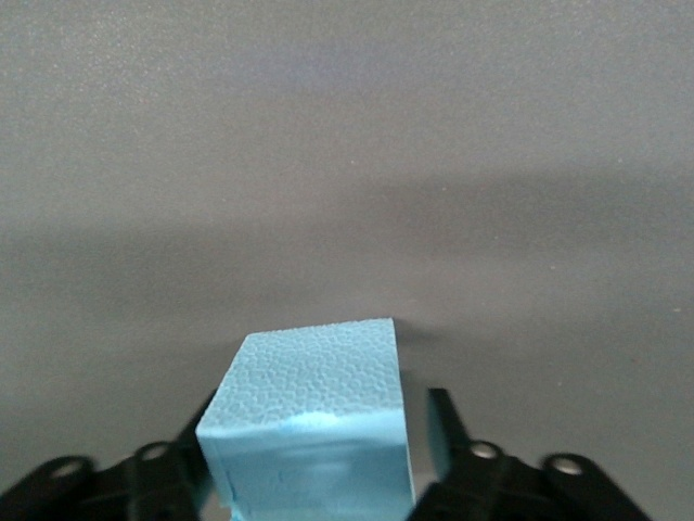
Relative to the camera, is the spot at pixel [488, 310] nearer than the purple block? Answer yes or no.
no purple block in view
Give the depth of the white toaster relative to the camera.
not in the image
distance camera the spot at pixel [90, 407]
17.9 centimeters
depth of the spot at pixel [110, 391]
17.6 centimeters
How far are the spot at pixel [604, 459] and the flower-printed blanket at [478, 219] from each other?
no flower-printed blanket in this image
